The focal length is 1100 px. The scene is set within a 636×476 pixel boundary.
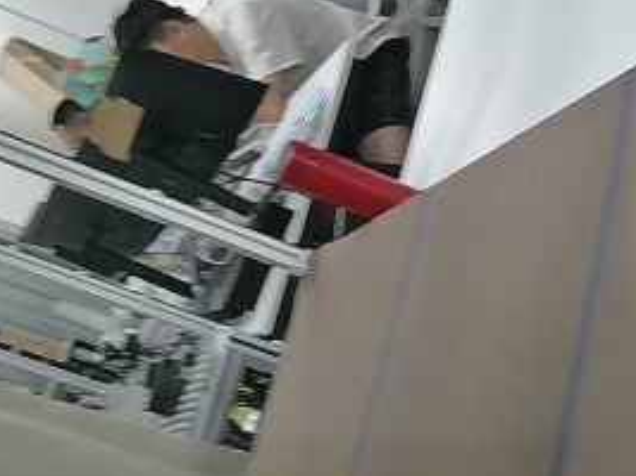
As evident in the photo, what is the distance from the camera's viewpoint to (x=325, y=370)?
1.410 m

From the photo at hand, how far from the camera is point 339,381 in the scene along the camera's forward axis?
133.3cm

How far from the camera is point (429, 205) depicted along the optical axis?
126.5 centimetres

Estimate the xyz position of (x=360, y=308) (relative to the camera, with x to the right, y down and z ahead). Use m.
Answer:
(0.053, 0.086, 1.366)

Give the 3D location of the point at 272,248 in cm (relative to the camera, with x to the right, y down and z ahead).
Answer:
(-6.6, 1.5, 161.5)

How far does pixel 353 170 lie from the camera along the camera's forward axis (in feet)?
4.994

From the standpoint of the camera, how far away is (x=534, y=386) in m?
0.894

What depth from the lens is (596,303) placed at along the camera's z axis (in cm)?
84.8

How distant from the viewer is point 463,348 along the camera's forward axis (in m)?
1.045

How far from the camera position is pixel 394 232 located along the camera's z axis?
52.98 inches

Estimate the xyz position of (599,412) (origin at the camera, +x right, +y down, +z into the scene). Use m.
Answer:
(0.201, 0.125, 0.796)

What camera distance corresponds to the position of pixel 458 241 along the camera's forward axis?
115.1 cm
